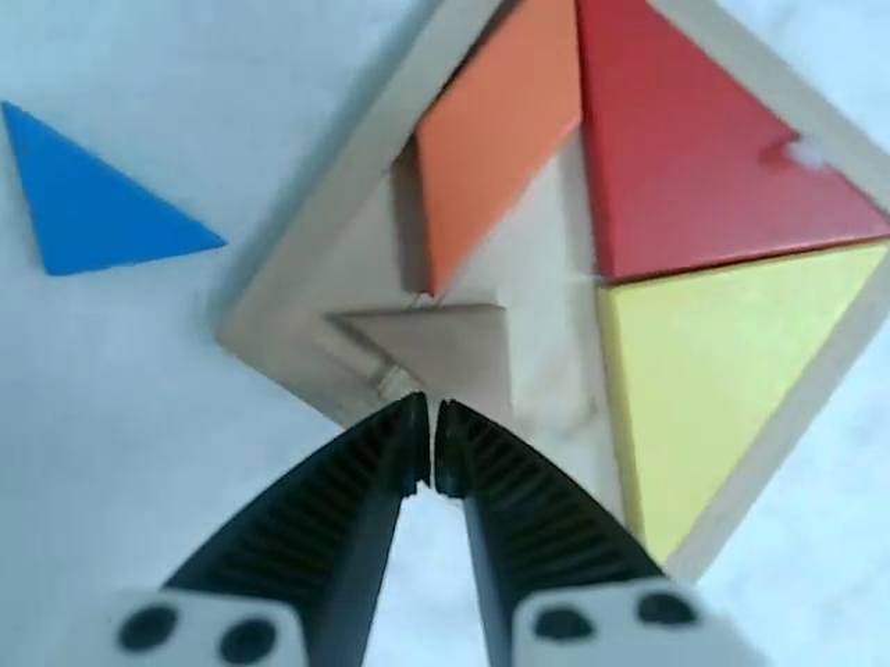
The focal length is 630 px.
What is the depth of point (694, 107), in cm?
13.1
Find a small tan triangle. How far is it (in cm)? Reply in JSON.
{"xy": [437, 349], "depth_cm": 13.5}
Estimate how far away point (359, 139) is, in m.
0.125
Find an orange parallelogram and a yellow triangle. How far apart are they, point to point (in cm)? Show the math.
Orange parallelogram: at (501, 127), depth ~ 12.6 cm
Yellow triangle: at (708, 374), depth ~ 13.8 cm
Offset in the image plane ~ 6.9 cm
Depth offset = 13.8 - 12.6 = 1.2 cm
Straight-line distance = sqrt(offset in the image plane**2 + depth offset**2) = sqrt(6.9**2 + 1.2**2) = 7.0 cm
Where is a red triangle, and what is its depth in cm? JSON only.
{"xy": [683, 152], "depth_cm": 13.2}
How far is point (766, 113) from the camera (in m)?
0.133
